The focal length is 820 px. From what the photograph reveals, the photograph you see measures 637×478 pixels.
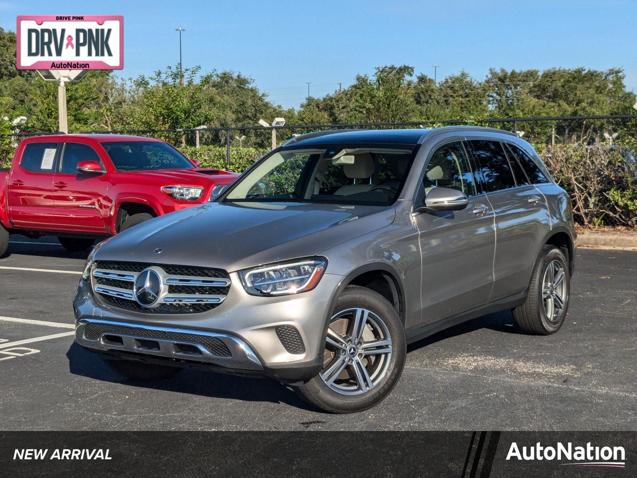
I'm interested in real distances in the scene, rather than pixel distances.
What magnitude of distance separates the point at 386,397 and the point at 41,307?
15.4 feet

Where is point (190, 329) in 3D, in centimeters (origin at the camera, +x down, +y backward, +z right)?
(50, -451, -71)

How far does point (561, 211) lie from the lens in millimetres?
7246

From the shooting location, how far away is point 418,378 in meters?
5.66

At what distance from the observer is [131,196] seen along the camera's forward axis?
11.2 meters

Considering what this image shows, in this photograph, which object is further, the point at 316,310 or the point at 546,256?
the point at 546,256

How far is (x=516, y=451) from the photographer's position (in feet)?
13.9

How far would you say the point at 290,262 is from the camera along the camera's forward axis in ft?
15.0

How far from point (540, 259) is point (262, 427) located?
3.24 metres

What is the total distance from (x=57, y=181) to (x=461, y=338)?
7383 millimetres

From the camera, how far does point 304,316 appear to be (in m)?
4.47

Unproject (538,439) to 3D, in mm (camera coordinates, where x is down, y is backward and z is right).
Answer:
(1079, -4398, 1182)

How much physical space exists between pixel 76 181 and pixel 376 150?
697 centimetres

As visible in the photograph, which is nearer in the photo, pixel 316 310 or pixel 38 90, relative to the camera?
pixel 316 310

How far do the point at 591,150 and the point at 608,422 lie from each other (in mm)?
10322

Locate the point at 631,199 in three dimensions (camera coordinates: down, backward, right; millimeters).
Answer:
(-668, -13953, 5336)

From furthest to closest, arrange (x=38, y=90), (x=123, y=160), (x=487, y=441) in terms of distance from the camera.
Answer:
(x=38, y=90) > (x=123, y=160) > (x=487, y=441)

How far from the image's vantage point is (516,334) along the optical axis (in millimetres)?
7145

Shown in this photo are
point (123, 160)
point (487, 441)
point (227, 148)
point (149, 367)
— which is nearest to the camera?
point (487, 441)

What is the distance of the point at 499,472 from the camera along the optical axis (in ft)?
13.0

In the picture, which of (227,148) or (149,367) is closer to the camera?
(149,367)

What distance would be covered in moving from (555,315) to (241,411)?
11.0ft

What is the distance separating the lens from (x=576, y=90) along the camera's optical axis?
7875cm
